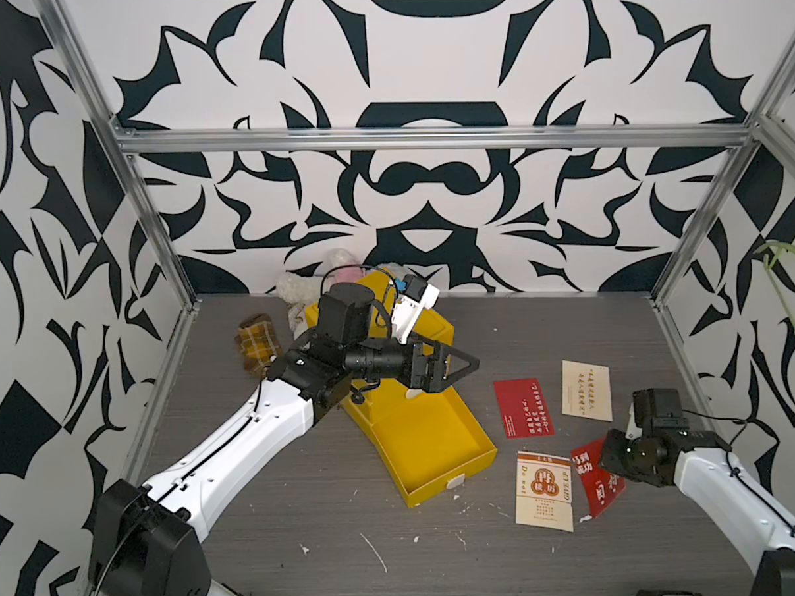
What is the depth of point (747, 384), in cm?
97.1
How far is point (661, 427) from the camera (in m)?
0.693
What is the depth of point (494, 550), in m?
0.854
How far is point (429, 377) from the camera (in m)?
0.648
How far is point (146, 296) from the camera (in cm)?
109.2
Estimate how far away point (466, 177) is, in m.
1.033
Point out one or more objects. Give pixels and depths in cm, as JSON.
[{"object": "cream postcard red emblem", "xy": [544, 497], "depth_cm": 90.4}, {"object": "beige postcard", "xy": [586, 395], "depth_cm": 105.1}, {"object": "green cable loop", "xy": [767, 249], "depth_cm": 91.0}]
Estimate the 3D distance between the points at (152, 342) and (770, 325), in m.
1.243
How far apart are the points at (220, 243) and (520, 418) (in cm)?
77.3
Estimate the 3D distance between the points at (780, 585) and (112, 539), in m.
0.572
